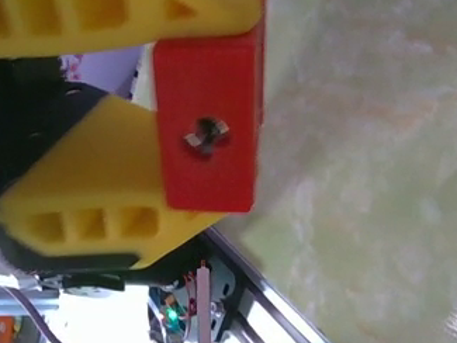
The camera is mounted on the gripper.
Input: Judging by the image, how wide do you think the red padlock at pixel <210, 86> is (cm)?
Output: 2.1 centimetres
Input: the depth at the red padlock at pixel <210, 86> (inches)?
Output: 4.1 inches
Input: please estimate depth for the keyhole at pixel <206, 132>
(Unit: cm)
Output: 11.4 centimetres
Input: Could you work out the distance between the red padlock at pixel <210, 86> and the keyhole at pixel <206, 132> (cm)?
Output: 1.1 centimetres
